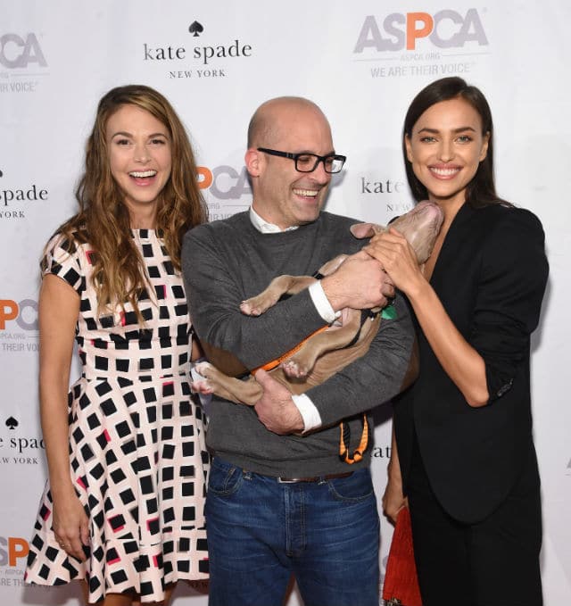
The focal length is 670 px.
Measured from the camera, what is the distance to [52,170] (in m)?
3.44

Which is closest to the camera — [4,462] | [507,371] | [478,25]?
[507,371]

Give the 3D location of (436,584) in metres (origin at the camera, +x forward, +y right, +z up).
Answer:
(2.37, 0.53, -0.99)

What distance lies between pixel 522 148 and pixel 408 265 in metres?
1.34

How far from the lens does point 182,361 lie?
261 cm

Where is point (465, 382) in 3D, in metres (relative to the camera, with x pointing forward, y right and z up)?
(2.15, 0.58, -0.26)

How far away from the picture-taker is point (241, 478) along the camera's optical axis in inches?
89.3

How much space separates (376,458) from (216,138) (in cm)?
179

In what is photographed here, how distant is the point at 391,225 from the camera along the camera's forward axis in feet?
7.98

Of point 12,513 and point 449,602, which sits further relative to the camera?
point 12,513

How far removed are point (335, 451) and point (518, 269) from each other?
0.84 m

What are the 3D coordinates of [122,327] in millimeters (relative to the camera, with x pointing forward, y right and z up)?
(2475, -601, -89)

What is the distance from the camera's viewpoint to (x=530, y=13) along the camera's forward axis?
3.03 m

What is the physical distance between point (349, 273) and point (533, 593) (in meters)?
1.25

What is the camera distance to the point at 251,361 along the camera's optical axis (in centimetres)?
212

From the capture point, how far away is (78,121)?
133 inches

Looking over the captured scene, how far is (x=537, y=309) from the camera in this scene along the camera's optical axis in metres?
2.20

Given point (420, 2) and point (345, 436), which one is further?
point (420, 2)

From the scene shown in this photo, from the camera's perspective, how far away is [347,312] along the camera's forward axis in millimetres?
2316

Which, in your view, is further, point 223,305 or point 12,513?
point 12,513

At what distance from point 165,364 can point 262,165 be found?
828 mm

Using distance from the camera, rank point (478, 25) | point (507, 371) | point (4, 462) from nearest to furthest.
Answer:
point (507, 371)
point (478, 25)
point (4, 462)

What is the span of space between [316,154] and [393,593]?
1687 mm
